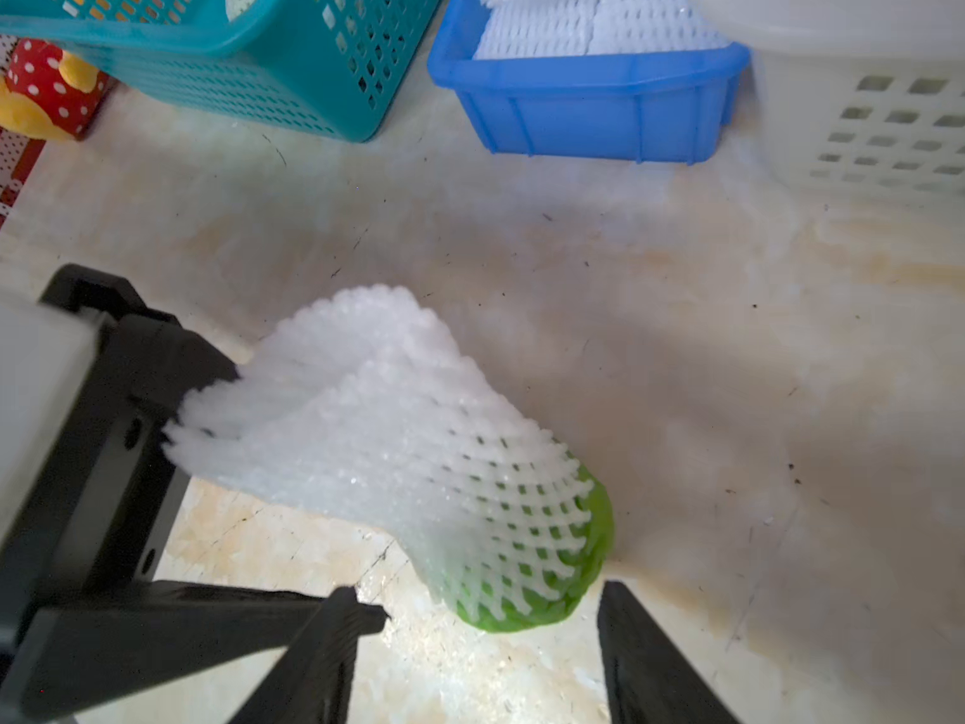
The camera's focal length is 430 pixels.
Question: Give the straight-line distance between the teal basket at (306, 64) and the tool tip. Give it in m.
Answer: Approximately 0.249 metres.

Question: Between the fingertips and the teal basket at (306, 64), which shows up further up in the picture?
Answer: The teal basket at (306, 64) is further up in the picture.

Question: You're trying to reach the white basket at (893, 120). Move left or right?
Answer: Going by the photo, right.

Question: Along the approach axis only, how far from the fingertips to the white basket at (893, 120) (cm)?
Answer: Looks like 8.9 centimetres.

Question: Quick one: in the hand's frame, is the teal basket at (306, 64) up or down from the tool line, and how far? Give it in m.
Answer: In the gripper's frame, the vertical correction needed to align with the teal basket at (306, 64) is 0.123 metres up.

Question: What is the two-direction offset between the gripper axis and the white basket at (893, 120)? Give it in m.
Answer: It's 0.130 metres to the right and 0.095 metres up.

